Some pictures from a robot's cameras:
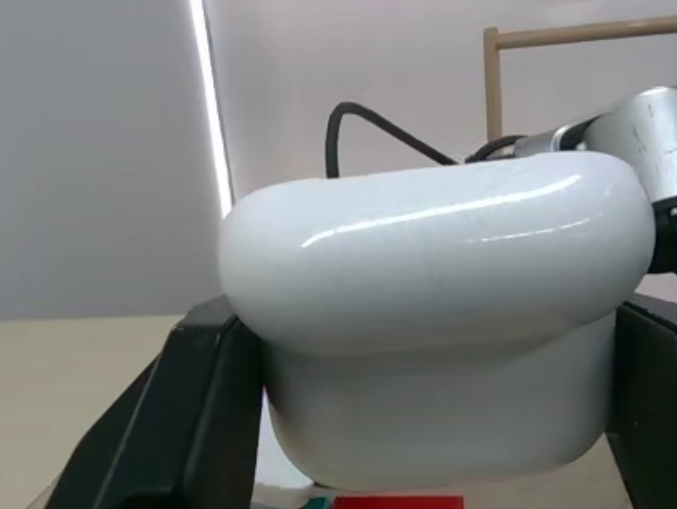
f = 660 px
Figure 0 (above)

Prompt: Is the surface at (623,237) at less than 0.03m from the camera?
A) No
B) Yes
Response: A

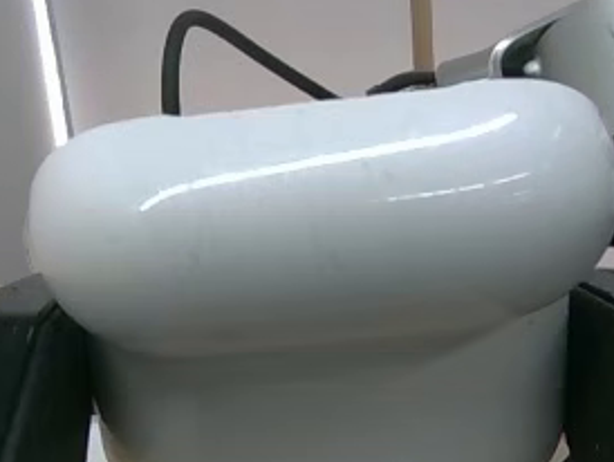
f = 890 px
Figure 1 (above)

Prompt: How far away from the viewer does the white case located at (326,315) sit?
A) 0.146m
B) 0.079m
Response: B

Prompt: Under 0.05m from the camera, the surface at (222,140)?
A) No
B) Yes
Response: A

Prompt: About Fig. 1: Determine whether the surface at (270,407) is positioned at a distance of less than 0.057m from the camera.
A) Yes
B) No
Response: B

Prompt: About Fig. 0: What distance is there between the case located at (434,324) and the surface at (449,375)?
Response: 0.013m

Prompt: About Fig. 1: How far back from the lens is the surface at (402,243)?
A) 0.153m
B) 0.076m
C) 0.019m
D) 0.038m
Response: B

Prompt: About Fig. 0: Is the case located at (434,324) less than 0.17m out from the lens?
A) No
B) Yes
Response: B

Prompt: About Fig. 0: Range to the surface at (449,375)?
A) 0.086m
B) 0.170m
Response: A

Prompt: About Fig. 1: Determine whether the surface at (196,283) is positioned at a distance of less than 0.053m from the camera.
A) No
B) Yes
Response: A

